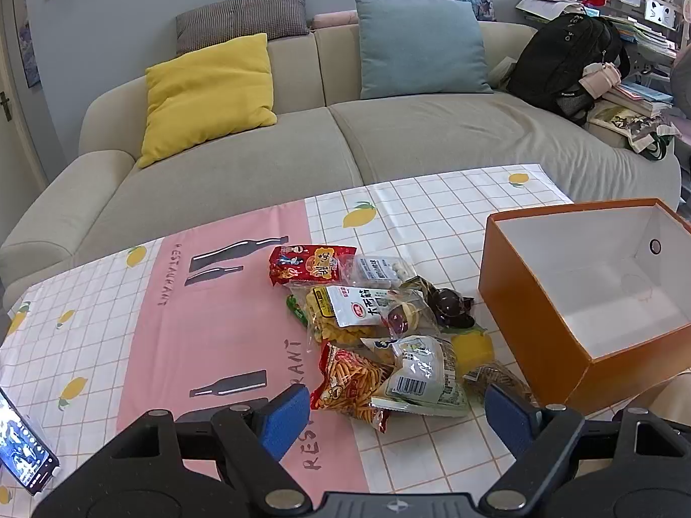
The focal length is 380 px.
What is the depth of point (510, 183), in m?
0.674
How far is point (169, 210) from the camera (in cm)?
67.7
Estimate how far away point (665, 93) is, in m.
0.904
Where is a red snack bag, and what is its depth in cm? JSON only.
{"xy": [306, 265], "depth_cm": 48.7}
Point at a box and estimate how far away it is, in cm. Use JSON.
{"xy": [606, 299], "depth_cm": 45.1}
